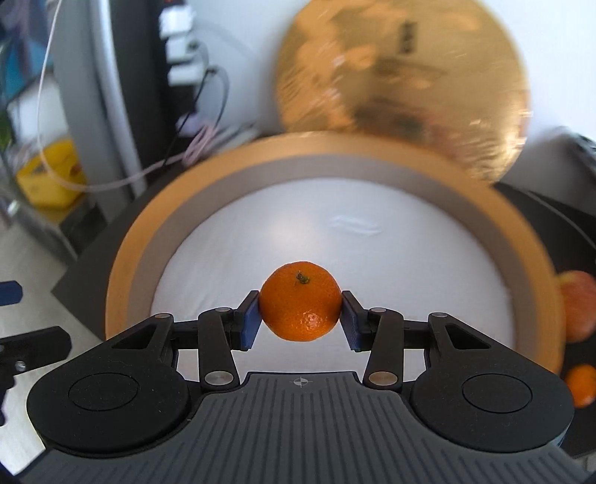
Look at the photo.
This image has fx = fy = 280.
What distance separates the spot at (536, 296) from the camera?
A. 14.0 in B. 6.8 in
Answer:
B
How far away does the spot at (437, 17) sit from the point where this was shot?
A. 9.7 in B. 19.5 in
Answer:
A
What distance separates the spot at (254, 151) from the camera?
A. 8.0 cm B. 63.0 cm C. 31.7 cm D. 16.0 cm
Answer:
C
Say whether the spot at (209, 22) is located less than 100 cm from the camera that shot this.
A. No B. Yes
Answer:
B
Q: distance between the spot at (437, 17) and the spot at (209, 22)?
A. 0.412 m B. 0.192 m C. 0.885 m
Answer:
A
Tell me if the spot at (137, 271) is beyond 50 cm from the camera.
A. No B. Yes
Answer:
A
